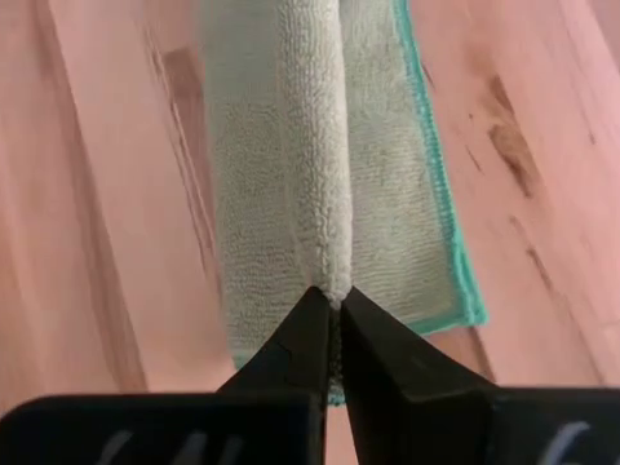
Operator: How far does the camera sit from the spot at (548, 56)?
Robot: Around 16.8cm
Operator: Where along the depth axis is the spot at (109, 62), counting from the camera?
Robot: Around 17.4cm
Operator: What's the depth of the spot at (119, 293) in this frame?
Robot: Around 16.4cm
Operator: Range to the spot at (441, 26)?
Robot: Around 17.1cm
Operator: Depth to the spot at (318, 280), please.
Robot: Around 10.4cm
